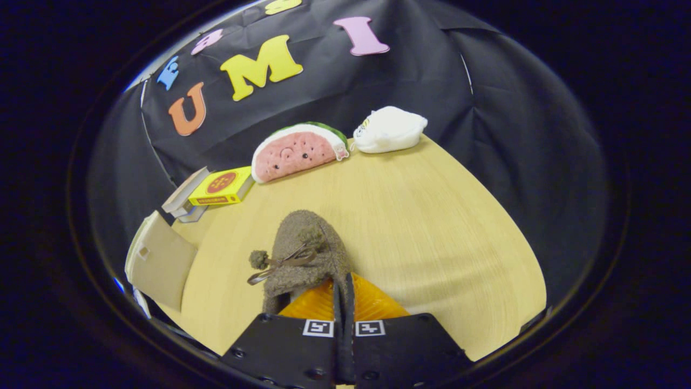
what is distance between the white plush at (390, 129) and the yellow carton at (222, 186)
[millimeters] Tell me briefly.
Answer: Just about 562 millimeters.
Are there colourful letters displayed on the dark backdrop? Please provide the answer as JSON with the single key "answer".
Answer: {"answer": "yes"}
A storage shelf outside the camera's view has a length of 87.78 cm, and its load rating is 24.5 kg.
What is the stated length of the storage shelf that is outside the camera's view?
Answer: The stated length of the storage shelf is 87.78 cm.
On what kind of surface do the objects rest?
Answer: A light wooden tabletop
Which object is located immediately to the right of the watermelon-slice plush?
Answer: A white plush object is immediately to the right of the watermelon-slice plush.
